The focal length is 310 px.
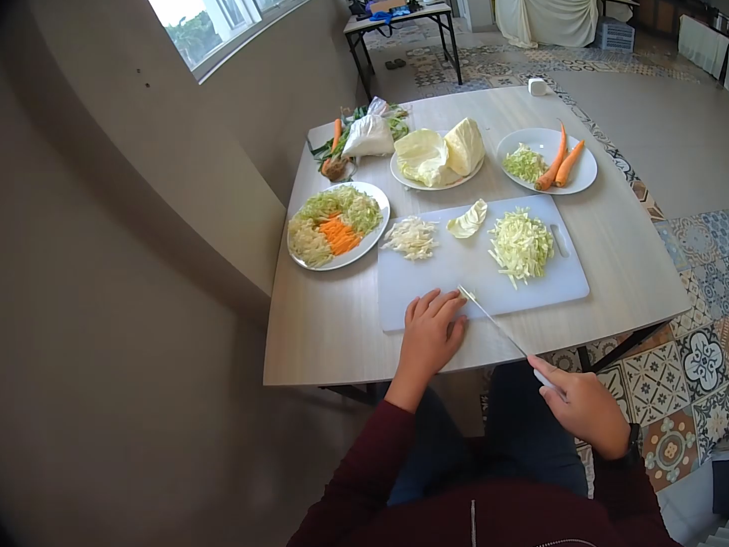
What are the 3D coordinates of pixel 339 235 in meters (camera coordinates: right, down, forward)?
(-0.050, -0.075, 0.605)

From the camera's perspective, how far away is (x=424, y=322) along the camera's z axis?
0.429 metres

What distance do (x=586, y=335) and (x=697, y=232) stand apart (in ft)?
5.067

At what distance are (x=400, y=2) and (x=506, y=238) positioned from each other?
7.511 feet

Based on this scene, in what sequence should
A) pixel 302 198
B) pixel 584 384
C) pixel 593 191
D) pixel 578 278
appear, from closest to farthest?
pixel 584 384, pixel 578 278, pixel 593 191, pixel 302 198

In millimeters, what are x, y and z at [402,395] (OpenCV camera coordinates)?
(49, 168, 401)

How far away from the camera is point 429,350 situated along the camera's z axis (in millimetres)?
402

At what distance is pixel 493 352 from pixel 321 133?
784 mm

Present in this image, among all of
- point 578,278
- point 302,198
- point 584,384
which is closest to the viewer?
point 584,384

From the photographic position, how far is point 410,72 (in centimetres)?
254.8

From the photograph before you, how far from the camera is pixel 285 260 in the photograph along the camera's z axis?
2.115 ft

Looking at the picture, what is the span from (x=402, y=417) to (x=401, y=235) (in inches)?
12.31

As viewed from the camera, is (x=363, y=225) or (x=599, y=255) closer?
(x=599, y=255)

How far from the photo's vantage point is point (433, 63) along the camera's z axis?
2.581m

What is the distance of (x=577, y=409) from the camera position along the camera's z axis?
0.816 feet

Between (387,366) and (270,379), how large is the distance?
8.56 inches

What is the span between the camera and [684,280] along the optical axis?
83.8 cm

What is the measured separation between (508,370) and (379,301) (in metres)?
0.417

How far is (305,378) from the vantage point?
19.98 inches

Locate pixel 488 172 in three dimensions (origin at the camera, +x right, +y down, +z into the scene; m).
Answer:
(0.262, -0.220, 0.598)

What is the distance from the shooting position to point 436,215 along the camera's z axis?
57.4 cm

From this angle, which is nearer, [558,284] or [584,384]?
[584,384]

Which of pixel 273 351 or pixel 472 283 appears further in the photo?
pixel 273 351
